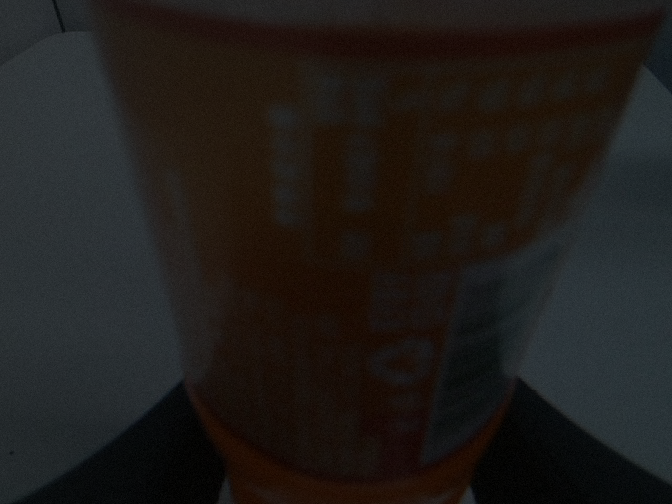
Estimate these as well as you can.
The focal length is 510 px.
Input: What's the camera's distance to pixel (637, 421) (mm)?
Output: 195
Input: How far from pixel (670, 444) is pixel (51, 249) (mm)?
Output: 282
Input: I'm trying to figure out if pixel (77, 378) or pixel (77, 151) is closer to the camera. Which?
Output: pixel (77, 378)
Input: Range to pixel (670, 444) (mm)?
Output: 189
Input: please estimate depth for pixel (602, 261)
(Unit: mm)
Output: 264
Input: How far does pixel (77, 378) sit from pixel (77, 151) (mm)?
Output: 182
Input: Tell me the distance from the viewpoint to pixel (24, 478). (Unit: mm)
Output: 174
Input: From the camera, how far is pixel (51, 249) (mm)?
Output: 262
